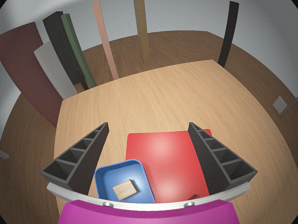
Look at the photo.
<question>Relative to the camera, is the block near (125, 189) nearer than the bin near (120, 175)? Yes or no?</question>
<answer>Yes</answer>
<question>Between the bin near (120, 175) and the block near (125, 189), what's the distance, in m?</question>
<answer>0.059 m</answer>
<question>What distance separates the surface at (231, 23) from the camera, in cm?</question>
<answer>101.9 cm</answer>
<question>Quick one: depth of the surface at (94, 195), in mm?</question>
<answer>252 mm</answer>
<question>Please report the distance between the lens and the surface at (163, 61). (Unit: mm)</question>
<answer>2024 mm</answer>
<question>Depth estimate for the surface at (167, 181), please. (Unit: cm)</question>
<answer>27.6 cm</answer>
